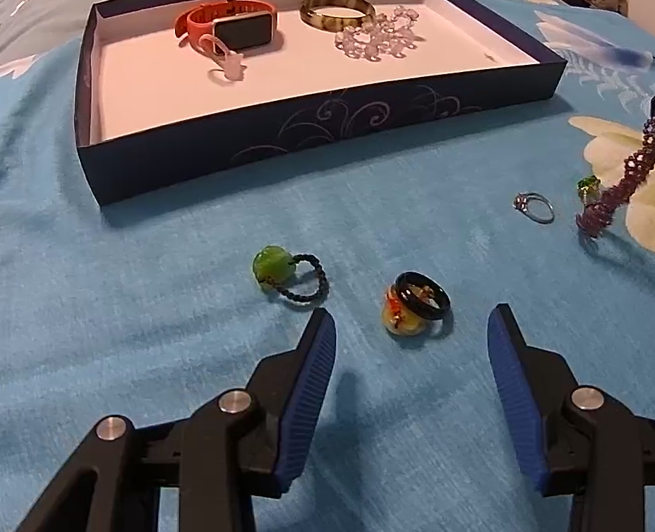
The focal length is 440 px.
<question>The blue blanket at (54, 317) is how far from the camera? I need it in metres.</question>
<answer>0.142m</answer>
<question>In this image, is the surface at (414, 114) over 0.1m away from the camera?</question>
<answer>Yes</answer>
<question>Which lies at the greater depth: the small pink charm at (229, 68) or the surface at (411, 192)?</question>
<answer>The small pink charm at (229, 68)</answer>
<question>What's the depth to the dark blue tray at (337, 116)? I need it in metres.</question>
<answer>0.198m</answer>
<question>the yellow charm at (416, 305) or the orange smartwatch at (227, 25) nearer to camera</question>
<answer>The yellow charm</answer>
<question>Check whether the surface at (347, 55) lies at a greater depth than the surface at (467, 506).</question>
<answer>Yes</answer>
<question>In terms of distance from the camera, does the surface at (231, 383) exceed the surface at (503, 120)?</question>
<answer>No</answer>
